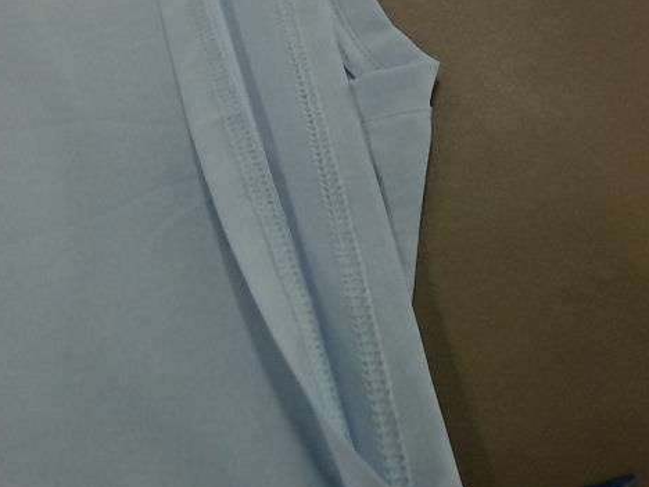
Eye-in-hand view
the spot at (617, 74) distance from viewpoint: 214 millimeters.
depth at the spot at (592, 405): 176 millimeters.
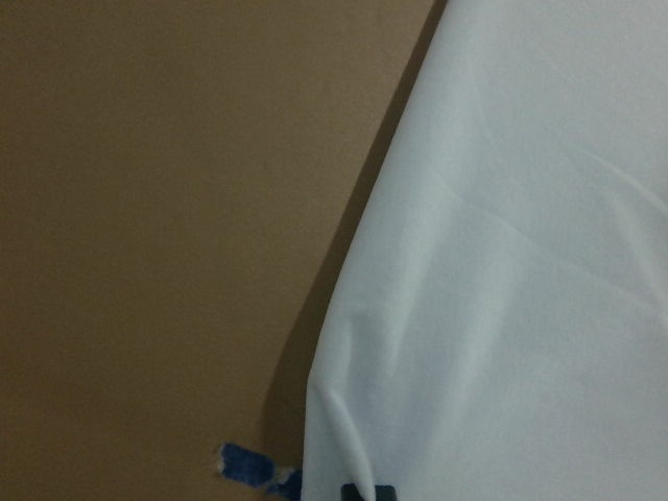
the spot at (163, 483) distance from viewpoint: 148 millimeters.
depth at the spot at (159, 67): 160 millimeters.
